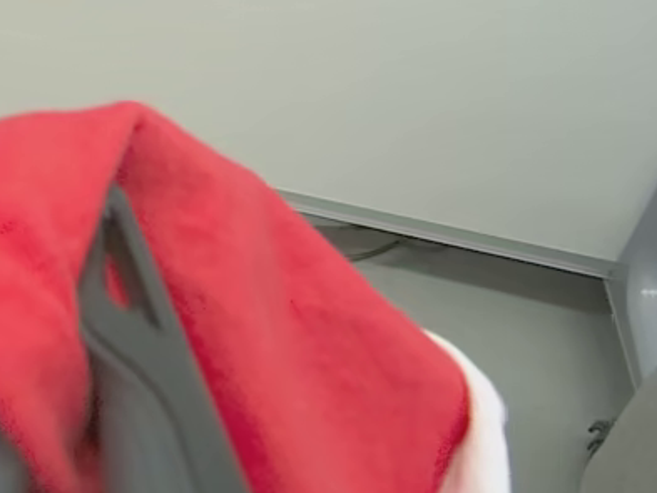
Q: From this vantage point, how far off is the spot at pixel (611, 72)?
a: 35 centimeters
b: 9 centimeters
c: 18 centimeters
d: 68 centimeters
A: d
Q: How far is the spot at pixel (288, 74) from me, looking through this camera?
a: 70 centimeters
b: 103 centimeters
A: a
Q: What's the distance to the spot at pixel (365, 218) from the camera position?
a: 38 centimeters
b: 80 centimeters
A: b
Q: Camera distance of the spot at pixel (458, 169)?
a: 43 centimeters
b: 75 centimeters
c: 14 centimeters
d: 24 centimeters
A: b
